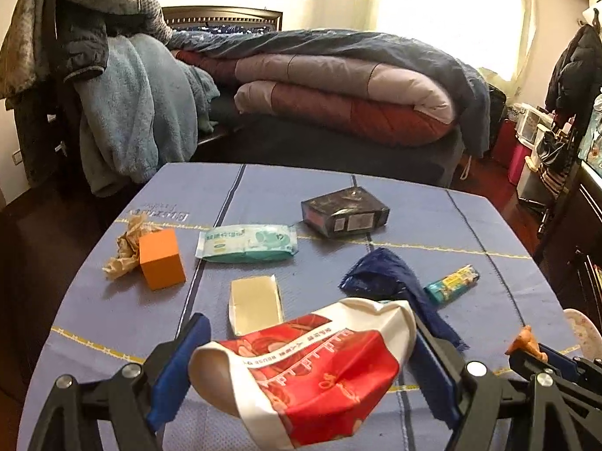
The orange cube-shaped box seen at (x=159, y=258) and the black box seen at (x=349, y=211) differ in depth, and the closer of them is the orange cube-shaped box.
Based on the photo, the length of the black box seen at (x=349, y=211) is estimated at 0.095 m.
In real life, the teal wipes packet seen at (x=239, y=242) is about 0.095 m long.
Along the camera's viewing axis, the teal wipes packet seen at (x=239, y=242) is 0.244 m out.
